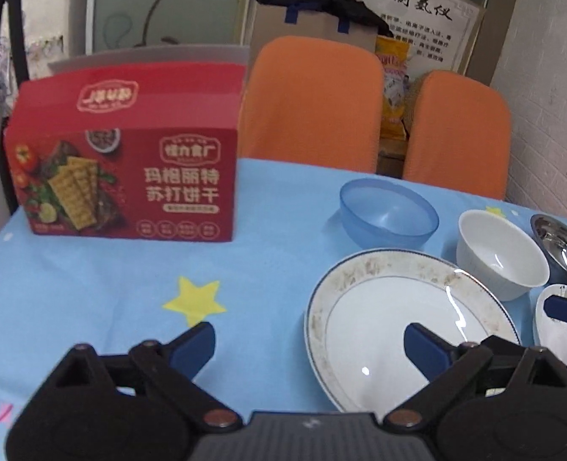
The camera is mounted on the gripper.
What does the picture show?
A black gripper reaches over a table with a blue cloth, holding a red cardboard box, a white plate with a patterned rim, and several bowls, with orange chairs behind it.
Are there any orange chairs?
Yes, there are orange chairs behind the table.
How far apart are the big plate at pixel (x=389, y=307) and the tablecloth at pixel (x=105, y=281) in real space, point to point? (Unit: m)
0.24 m
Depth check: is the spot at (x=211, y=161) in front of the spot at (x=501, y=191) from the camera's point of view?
Yes
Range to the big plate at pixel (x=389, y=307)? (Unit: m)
0.24 m
